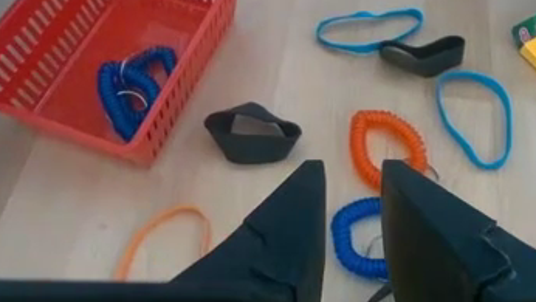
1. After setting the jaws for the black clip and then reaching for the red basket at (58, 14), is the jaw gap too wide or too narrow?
too narrow
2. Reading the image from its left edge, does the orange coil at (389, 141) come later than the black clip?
yes
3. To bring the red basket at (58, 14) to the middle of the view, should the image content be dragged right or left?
right
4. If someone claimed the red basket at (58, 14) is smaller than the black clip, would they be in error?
yes
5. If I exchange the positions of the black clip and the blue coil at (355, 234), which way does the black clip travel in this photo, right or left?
right
